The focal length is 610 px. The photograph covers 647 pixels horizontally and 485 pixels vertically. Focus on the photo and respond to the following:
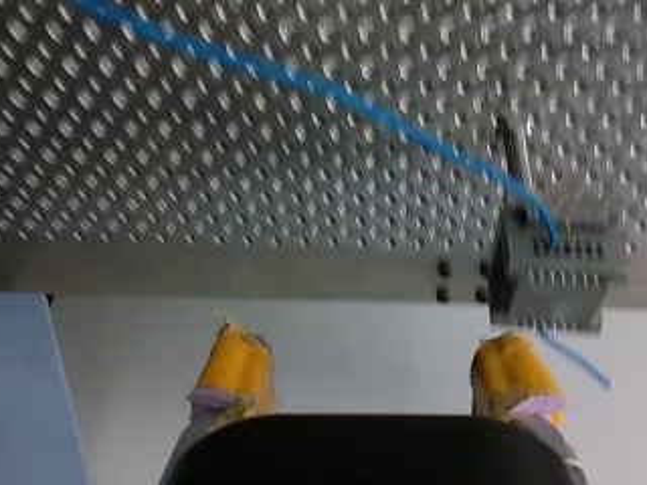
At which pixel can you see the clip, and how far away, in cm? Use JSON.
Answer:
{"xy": [546, 273], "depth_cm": 22.8}

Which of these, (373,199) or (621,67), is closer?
(621,67)

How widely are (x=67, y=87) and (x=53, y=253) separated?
6.13 inches

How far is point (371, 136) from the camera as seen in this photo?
0.35 meters

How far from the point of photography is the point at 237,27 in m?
0.31

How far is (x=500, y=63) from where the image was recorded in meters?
0.31

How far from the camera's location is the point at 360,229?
0.41 m

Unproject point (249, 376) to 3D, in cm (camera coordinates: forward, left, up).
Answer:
(12.0, 1.4, -2.6)

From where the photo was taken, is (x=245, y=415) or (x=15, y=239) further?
(x=15, y=239)

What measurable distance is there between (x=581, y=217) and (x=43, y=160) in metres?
0.32

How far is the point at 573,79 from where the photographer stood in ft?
1.02

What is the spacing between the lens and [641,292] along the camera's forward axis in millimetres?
422

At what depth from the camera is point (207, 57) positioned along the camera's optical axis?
327mm

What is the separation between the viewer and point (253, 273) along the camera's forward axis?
17.95 inches

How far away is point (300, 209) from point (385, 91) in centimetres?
10.5

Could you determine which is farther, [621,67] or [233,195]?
[233,195]

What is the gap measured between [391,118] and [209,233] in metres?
0.16

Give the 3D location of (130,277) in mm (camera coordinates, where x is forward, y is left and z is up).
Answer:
(475, 146, -27)
